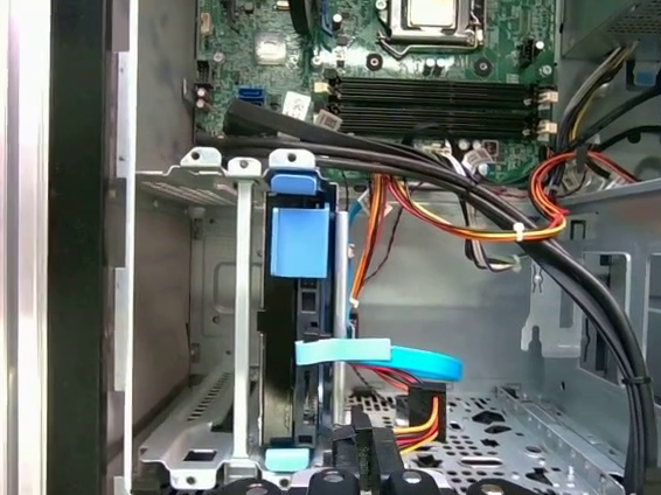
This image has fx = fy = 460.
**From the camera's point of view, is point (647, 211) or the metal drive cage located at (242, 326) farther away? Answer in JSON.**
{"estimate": "point (647, 211)"}

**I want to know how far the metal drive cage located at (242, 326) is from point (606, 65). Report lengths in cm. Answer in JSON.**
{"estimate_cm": 29.4}

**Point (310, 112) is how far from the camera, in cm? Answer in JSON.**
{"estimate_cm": 26.7}

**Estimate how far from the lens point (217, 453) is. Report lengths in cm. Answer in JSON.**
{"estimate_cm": 18.7}

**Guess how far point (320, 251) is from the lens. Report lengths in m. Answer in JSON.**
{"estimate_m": 0.175}

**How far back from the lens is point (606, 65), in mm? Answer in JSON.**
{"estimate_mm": 305}

